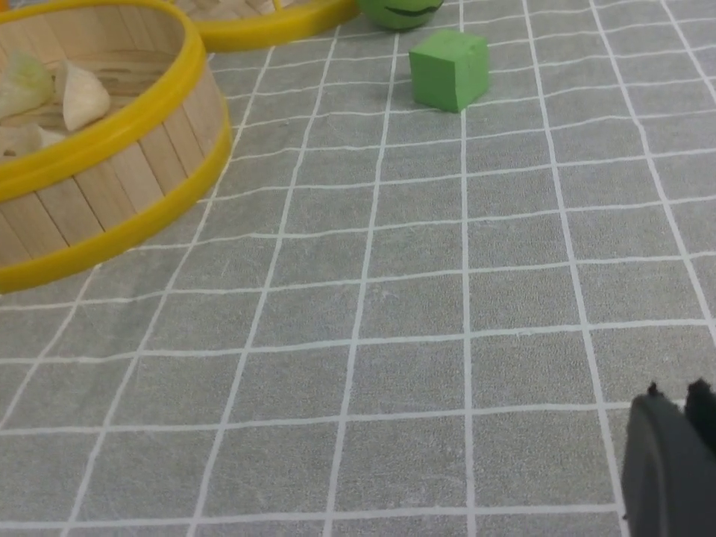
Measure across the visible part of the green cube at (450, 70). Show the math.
Physical size ≈ 5.0 cm
Opposite edges: (411, 72), (488, 69)
Size in pixels = √((488 - 411)² + (72 - 69)²) = 77 px
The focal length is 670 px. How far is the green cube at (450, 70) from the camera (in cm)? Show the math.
Depth = focal length × physical size / size in pixels = 670 × 5.0 / 77 = 43.5 cm
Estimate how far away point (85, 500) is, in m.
0.256
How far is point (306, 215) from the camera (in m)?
0.370
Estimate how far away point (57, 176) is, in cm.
33.0
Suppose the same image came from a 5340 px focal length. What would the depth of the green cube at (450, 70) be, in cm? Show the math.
Depth = focal length × physical size / size in pixels = 5340 × 5.0 / 77 = 346.8 cm
